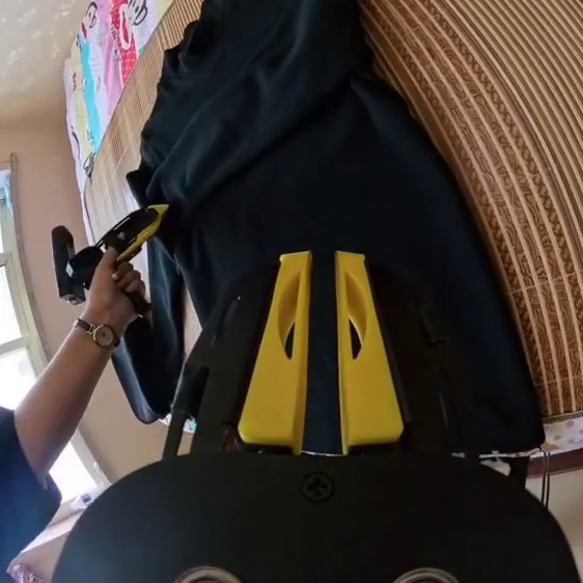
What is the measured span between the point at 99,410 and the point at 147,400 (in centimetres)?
101.9

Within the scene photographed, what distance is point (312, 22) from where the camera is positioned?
0.878 ft

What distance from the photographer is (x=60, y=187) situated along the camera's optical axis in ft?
4.738

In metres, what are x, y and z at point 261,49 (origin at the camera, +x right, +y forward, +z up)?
(-0.052, 0.334, 0.356)

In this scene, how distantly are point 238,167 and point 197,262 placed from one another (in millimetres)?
216

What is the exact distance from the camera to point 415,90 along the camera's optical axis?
10.28 inches

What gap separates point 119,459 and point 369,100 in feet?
6.911

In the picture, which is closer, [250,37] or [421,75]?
[421,75]

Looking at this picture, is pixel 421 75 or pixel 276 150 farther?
pixel 276 150

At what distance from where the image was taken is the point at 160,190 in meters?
0.543

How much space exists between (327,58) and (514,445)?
532 mm

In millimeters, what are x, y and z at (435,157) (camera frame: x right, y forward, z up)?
(151, 259, 140)

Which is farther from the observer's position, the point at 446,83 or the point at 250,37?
the point at 250,37

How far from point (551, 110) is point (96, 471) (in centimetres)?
230.0

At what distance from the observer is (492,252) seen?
261 millimetres

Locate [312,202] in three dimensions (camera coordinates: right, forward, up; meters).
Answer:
(0.027, 0.368, 0.117)

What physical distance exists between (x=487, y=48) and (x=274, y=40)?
0.950 feet

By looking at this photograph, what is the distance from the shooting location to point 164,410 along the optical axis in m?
0.835

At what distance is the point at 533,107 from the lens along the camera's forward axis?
184mm

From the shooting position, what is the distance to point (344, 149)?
320 millimetres

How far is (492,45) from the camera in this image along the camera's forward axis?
184 millimetres
